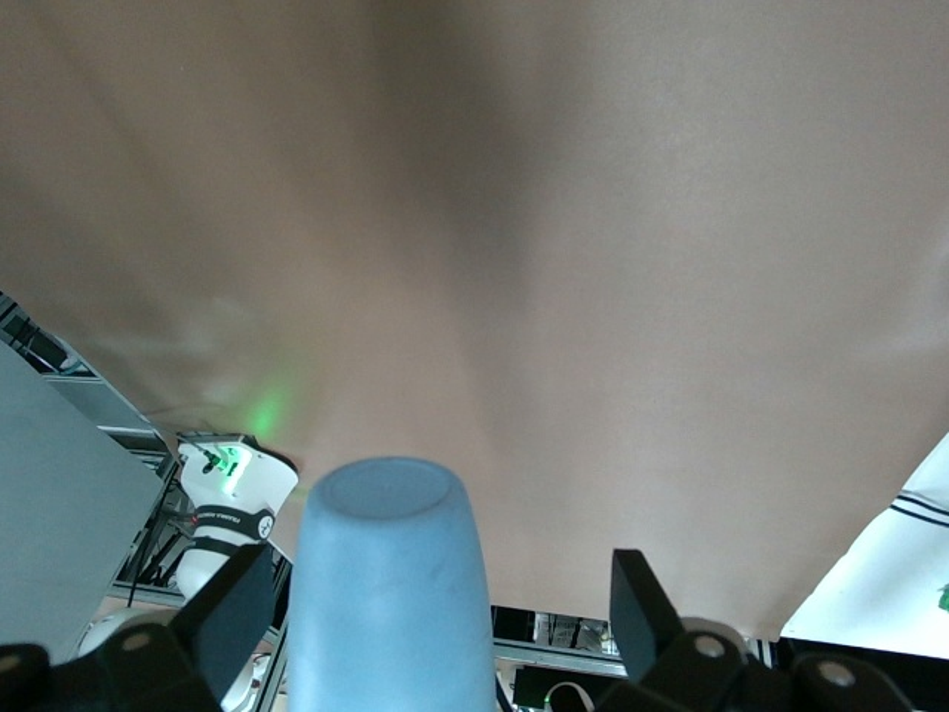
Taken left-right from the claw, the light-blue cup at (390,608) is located 10 mm left.
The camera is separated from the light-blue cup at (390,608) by 131 mm.
